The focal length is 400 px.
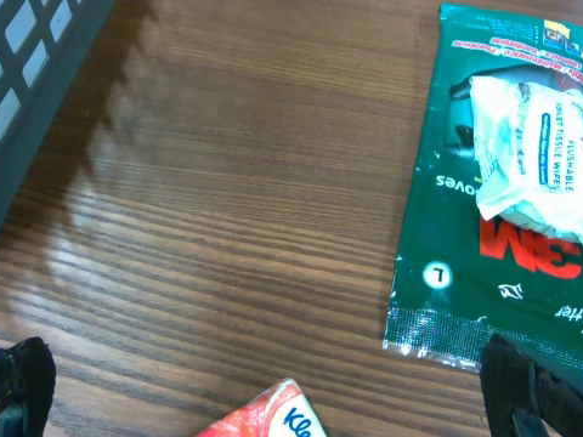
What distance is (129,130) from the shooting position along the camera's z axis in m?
0.253

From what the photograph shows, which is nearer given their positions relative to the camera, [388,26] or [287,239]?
[287,239]

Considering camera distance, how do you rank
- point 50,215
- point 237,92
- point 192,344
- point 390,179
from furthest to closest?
point 237,92 > point 390,179 > point 50,215 > point 192,344

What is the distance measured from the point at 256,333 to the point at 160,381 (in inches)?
2.05

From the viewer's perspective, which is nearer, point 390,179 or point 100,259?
point 100,259

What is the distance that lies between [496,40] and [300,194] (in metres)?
0.203

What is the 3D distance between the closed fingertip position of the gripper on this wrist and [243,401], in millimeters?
110

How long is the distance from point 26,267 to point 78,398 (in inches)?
3.02

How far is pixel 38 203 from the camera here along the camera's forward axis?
0.222 metres

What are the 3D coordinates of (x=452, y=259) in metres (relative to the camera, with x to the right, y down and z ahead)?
(0.091, 0.023, 0.225)

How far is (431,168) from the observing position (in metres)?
0.255

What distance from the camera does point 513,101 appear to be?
0.248 meters

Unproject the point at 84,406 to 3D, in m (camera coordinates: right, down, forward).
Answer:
(-0.097, 0.088, 0.179)

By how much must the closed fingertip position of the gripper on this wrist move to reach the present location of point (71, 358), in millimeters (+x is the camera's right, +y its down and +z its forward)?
(-47, -1, -5)

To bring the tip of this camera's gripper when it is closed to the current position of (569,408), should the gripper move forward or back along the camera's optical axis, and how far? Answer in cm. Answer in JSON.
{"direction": "back", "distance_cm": 2.9}

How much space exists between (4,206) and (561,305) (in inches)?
12.13

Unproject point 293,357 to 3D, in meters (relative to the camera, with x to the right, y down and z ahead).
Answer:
(0.001, 0.071, 0.201)

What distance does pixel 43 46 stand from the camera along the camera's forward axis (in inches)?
8.11

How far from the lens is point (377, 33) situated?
1.079 ft

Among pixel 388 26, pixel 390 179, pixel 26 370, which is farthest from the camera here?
pixel 388 26

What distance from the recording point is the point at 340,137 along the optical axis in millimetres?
271

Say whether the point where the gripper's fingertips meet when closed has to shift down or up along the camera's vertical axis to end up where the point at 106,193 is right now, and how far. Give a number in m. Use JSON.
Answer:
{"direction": "up", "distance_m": 0.049}

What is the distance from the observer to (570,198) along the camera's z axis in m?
0.211

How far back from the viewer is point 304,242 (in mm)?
231

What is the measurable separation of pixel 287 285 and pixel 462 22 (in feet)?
0.846

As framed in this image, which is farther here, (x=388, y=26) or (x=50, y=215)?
(x=388, y=26)

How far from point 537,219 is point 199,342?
0.187m
